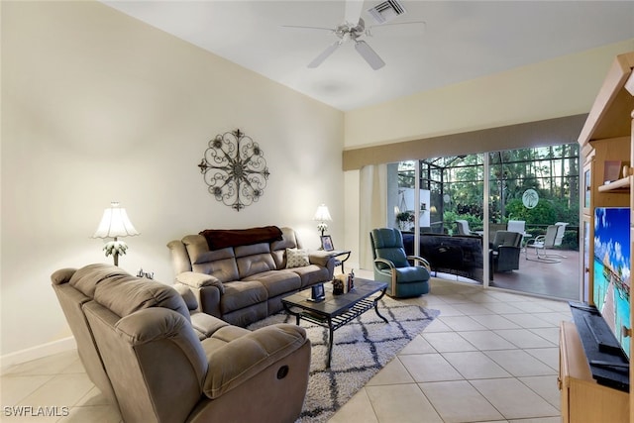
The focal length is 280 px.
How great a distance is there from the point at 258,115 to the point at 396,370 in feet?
12.3

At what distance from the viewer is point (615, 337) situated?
1505 mm

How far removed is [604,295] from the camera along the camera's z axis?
5.51 feet

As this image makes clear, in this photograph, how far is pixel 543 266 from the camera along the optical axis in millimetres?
4168

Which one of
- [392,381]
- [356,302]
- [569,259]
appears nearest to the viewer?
[392,381]

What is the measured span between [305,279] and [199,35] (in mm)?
3242

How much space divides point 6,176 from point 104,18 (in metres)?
1.78

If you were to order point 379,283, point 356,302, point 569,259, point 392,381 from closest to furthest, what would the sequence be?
point 392,381 → point 356,302 → point 379,283 → point 569,259

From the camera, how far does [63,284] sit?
5.53 feet

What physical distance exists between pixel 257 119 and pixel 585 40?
4.27m

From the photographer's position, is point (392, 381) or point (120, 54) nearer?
point (392, 381)

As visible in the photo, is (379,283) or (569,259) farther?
(569,259)

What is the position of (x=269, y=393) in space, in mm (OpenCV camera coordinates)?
(-245, 948, 1466)

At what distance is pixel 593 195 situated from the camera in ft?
6.66

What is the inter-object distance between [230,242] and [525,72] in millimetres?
4712

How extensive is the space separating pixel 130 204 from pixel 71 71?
4.34 ft

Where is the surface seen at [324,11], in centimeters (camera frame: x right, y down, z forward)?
(8, -203, 285)

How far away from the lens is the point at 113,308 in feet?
4.30

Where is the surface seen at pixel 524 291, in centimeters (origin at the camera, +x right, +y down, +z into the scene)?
(306, 118, 416)

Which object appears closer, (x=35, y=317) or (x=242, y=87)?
(x=35, y=317)

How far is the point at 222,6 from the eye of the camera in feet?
9.22

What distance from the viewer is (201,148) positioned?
3.66m

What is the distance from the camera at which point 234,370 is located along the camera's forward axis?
130 centimetres
